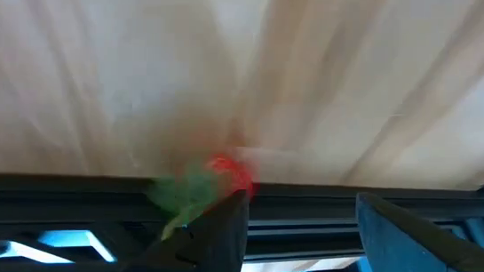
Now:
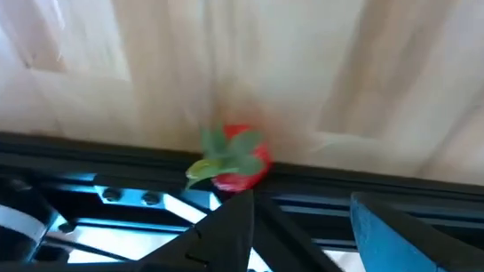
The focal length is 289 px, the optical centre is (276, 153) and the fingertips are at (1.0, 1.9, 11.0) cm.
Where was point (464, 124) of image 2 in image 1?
[389, 133]
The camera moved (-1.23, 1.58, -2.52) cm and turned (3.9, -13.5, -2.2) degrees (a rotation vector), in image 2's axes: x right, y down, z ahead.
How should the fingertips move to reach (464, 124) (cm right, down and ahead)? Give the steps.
In image 1: (389, 133)
Lens distortion: small
Corrected for the turn = (389, 133) rotated by (-3.9, 13.5, 2.2) degrees = (477, 158)
Parallax in y = 158 - 124 = 34 px
Pixels from centre = 158 - 153 = 5 px
Depth = (focal length × move down - pixels from centre × move ahead) / parallax = (289 × 1.58 - 5 × (-2.52)) / 34 = (456.62 - (-12.6)) / 34 = 469.22 / 34 = 13.8 cm
Right of the camera = (x - centre x) × depth / focal length = (464 - 276) × 13.8 / 289 = 9.0 cm
Down from the camera = (y - centre y) × depth / focal length = (124 - 153) × 13.8 / 289 = -1.4 cm
From the fingertips = (right, down, depth) - fingertips = (9.0, -1.4, 13.8) - (1.0, 1.9, 11.0) = (8.0, -3.3, 2.8) cm
Between the fingers? no
